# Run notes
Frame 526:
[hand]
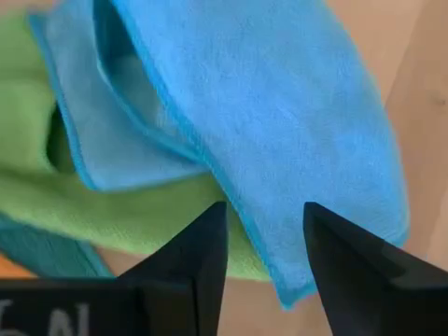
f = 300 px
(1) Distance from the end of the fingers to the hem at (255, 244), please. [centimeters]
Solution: 4.9
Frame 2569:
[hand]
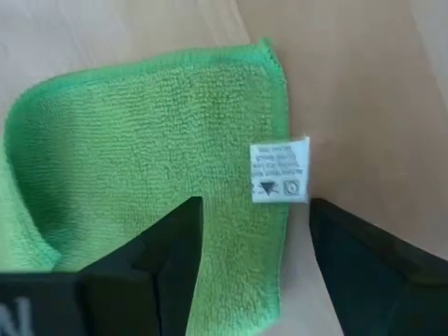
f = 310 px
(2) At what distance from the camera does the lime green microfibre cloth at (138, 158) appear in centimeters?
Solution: 12.8
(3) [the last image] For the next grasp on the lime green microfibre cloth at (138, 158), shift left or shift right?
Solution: left
